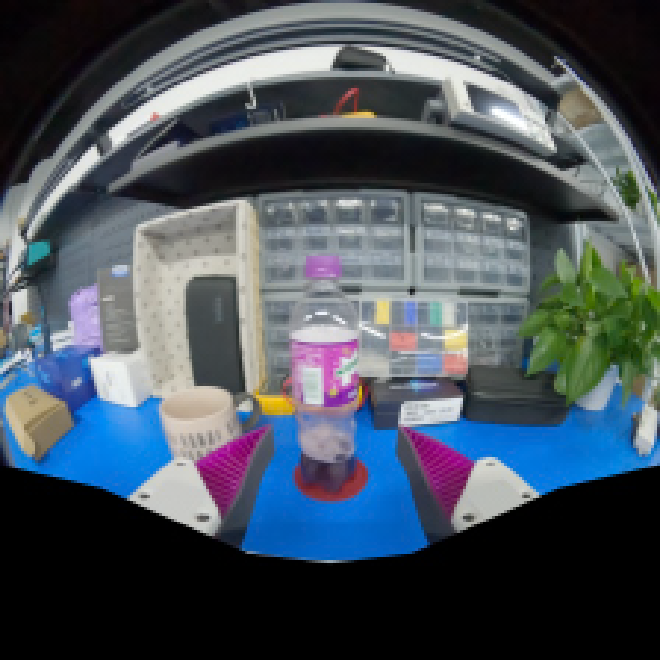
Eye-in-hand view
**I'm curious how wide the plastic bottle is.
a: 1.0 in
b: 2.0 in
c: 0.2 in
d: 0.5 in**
b

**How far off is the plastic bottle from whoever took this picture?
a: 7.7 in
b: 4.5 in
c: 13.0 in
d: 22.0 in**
a

